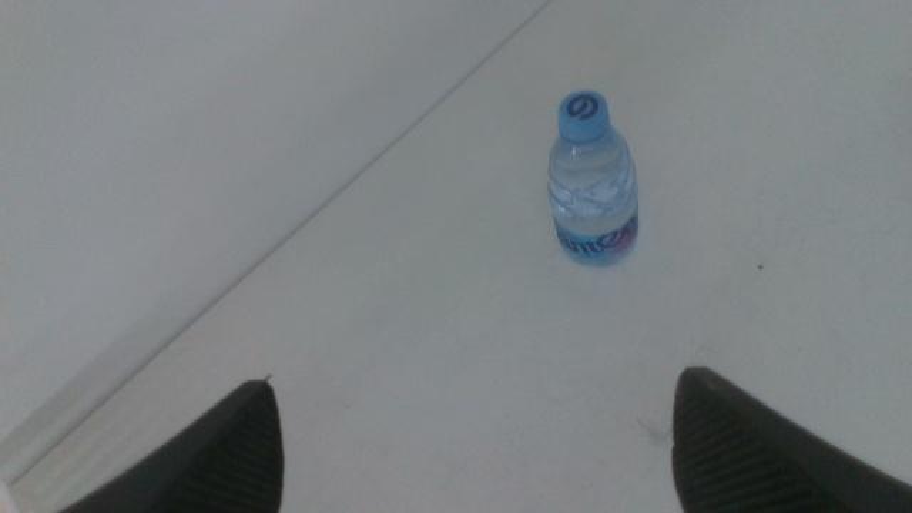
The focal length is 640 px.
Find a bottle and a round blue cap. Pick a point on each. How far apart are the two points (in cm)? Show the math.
Bottle: pixel (590, 166), depth ≈ 41.9 cm
Round blue cap: pixel (584, 121), depth ≈ 40.1 cm
Offset in the image plane ≈ 2.6 cm
Depth offset = 41.9 - 40.1 = 1.8 cm
Distance = sqrt(offset in the image plane^2 + depth offset^2) = sqrt(2.6^2 + 1.8^2) = 3.2 cm
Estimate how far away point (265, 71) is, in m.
0.513
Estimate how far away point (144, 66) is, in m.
0.445
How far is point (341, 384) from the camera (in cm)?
55.3
